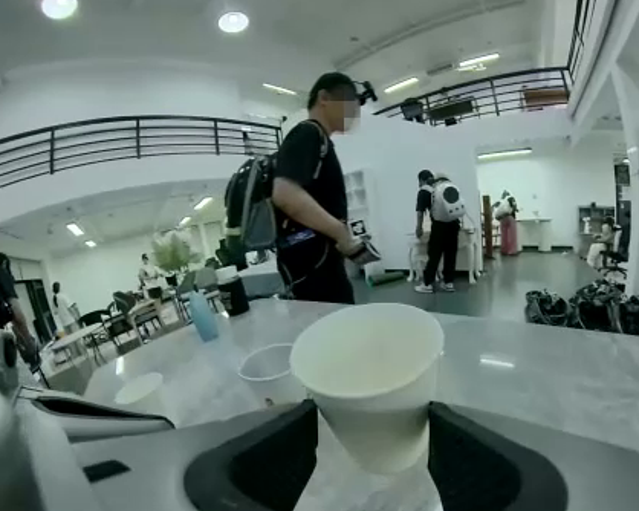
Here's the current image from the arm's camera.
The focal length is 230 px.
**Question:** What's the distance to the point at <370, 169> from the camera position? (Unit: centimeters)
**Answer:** around 380.5 cm

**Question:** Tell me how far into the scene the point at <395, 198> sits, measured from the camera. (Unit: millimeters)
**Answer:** around 3614 mm

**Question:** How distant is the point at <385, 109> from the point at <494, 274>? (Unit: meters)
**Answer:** around 4.537 m

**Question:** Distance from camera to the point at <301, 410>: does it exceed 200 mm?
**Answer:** no

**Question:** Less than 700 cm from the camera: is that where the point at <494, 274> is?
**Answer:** yes

